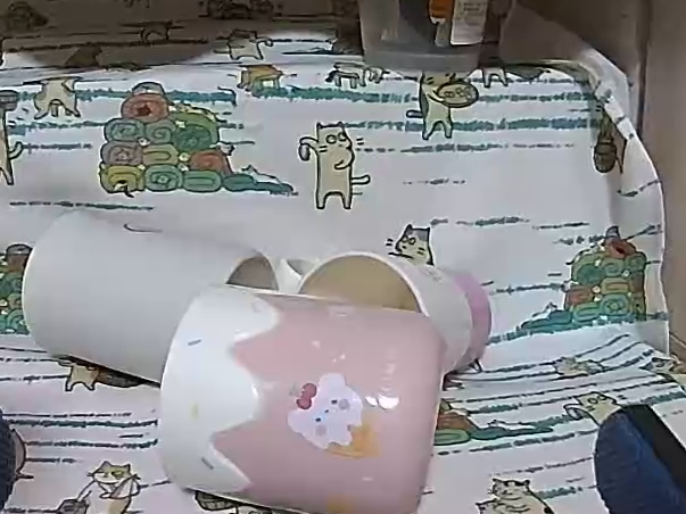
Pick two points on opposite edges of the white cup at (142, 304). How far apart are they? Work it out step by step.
True size ≈ 7.4 cm
Edge pixels: (128, 374), (158, 231)
Apparent size = √((158 − 128)² + (374 − 231)²) = 146 px
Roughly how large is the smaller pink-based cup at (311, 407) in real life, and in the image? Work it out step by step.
True size ≈ 9.3 cm
Edge pixels: (162, 386), (435, 426)
Apparent size = √((435 − 162)² + (426 − 386)²) = 276 px
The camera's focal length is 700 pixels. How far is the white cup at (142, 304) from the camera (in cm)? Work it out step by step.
Distance = focal length × true size ÷ apparent size = 700 × 7.4 ÷ 146 = 35.5 cm
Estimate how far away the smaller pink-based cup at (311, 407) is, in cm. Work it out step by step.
Distance = focal length × true size ÷ apparent size = 700 × 9.3 ÷ 276 = 23.6 cm
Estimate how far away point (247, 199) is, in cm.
40.7
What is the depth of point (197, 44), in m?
0.466
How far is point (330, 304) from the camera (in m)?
0.256
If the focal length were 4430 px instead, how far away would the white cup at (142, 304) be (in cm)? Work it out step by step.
Distance = focal length × true size ÷ apparent size = 4430 × 7.4 ÷ 146 = 224.5 cm
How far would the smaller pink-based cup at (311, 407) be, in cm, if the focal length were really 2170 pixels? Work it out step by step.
Distance = focal length × true size ÷ apparent size = 2170 × 9.3 ÷ 276 = 73.1 cm
